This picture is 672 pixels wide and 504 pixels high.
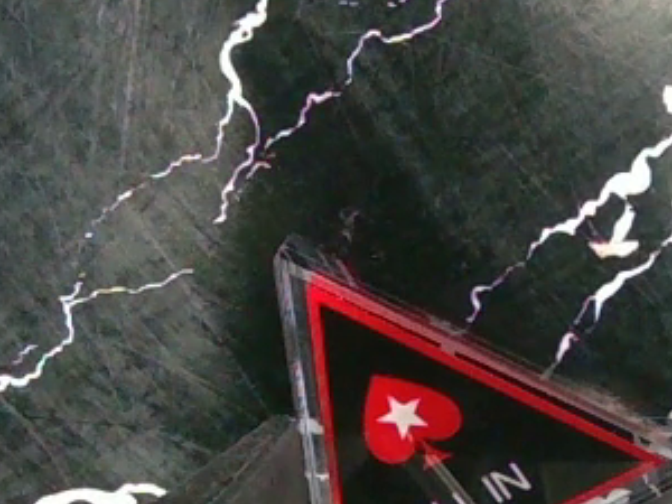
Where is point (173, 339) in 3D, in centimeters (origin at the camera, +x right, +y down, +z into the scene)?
(-2.4, 1.3, 15.3)

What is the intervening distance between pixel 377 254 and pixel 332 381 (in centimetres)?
2.0

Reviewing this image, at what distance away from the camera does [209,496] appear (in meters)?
0.112

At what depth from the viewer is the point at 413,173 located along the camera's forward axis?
0.448ft

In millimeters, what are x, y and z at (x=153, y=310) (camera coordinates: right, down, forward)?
(-26, 9, 151)

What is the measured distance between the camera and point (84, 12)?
0.450 feet

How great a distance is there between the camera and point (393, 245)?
14.1cm

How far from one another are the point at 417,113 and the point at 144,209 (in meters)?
0.042

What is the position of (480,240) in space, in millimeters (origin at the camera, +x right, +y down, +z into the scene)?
(21, -2, 138)

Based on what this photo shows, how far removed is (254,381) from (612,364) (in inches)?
2.16

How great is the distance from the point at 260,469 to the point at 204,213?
0.134ft

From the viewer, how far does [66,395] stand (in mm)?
159

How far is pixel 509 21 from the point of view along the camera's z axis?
0.127m

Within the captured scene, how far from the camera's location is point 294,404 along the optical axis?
0.498 feet

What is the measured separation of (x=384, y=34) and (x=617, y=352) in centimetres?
5.7

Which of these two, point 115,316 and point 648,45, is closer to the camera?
point 648,45

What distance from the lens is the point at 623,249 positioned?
0.135 m

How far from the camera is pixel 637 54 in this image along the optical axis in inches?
4.93

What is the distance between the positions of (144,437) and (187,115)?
53mm

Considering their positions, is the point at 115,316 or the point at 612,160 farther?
the point at 115,316

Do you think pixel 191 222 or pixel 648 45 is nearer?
pixel 648 45
